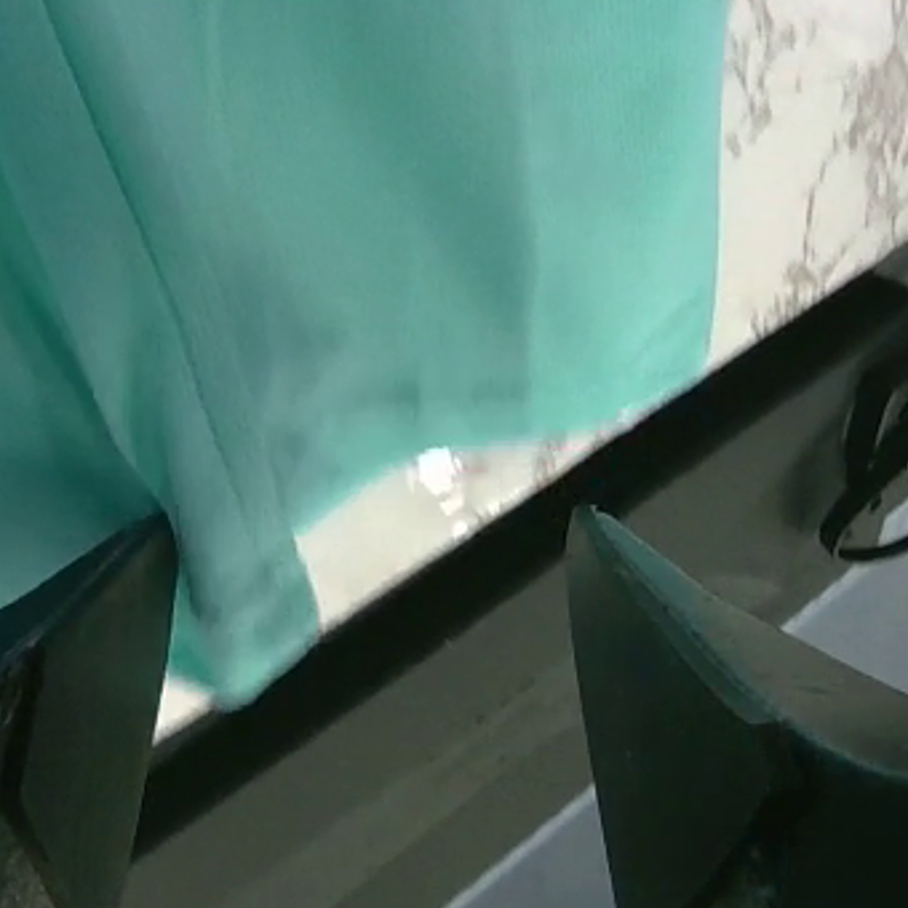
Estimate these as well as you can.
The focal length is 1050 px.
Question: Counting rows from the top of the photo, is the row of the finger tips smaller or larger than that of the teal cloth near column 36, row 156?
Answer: Larger.

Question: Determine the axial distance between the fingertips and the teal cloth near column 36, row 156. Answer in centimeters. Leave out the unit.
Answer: 1.2

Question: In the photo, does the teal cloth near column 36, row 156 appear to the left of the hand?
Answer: Yes.

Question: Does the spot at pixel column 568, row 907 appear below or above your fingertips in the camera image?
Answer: Below.

